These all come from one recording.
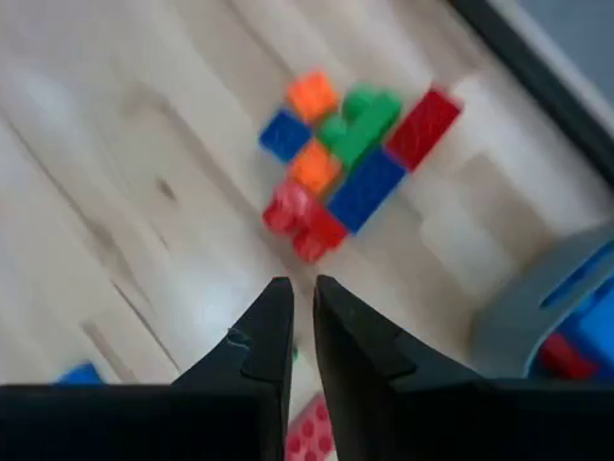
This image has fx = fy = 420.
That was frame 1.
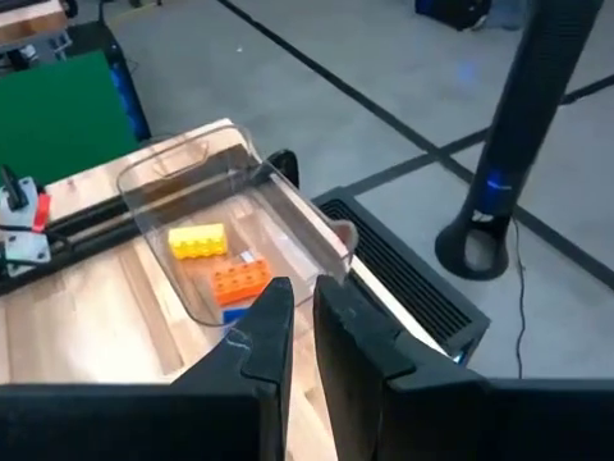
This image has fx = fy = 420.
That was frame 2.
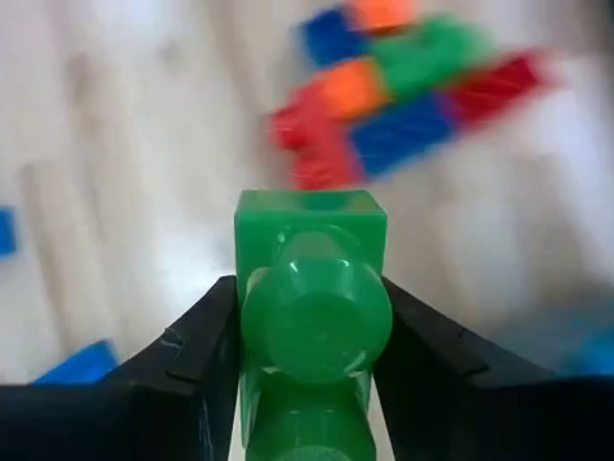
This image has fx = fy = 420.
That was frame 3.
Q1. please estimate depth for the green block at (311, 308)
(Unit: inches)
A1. 2.8 inches

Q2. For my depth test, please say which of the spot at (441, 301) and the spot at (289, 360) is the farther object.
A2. the spot at (441, 301)

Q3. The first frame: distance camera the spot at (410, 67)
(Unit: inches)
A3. 13.7 inches

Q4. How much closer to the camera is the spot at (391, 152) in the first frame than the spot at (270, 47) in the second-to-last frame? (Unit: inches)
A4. 96.9 inches

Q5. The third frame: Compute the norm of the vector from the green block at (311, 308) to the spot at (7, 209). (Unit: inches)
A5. 11.2 inches

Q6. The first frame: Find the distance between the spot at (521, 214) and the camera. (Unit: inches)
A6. 13.6 inches

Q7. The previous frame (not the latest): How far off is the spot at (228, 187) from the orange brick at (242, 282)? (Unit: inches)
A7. 6.9 inches

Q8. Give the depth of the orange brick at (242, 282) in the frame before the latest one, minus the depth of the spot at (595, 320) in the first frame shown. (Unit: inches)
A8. 6.7 inches

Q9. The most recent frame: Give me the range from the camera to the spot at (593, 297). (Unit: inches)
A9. 10.8 inches

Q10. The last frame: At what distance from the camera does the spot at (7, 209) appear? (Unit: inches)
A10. 10.5 inches

